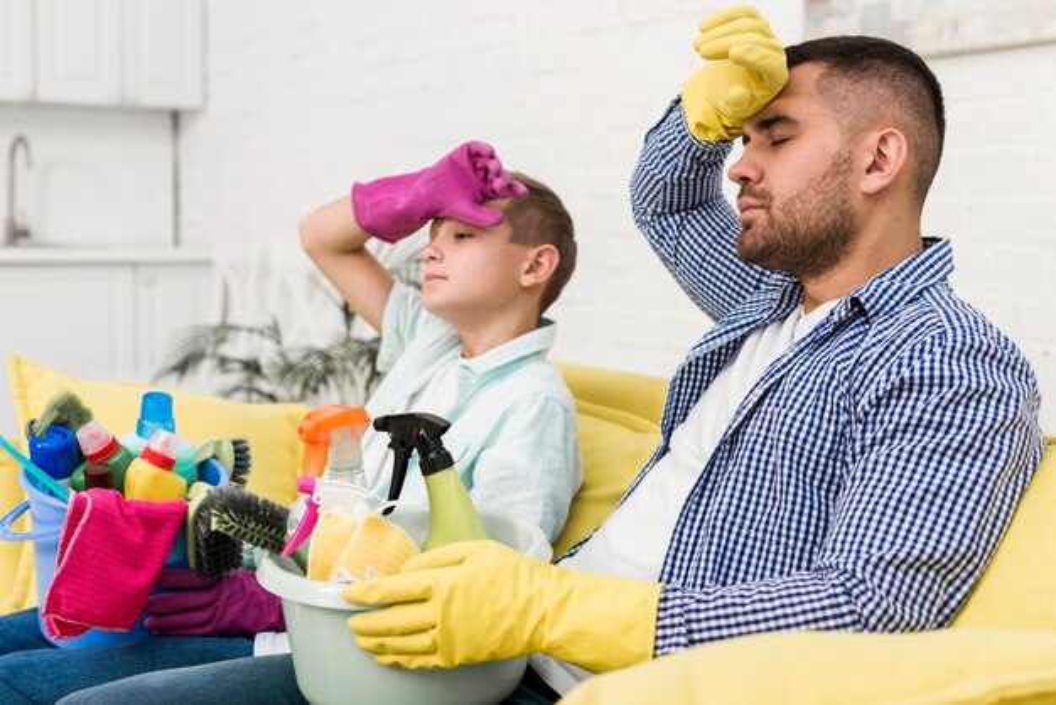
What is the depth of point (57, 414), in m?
1.431
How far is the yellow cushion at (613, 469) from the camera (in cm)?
172.7
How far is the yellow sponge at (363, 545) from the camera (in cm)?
111.3
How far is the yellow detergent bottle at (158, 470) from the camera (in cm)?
140.5
